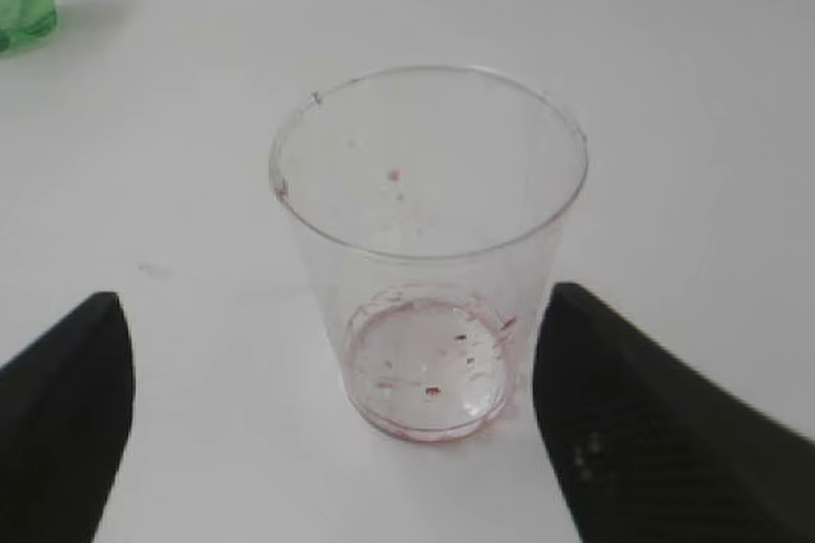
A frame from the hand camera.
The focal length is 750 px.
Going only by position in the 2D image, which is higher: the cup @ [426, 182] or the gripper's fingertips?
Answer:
The cup @ [426, 182] is higher in the 2D image.
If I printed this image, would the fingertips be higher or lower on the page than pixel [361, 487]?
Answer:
In the image, the fingertips appear higher than pixel [361, 487].
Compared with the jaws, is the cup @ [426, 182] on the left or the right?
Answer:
Measured against the claw, the cup @ [426, 182] lies right.
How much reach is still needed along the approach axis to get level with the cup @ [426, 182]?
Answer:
In the gripper's forward direction, the gap from the tips to the cup @ [426, 182] measures 10.8 cm.
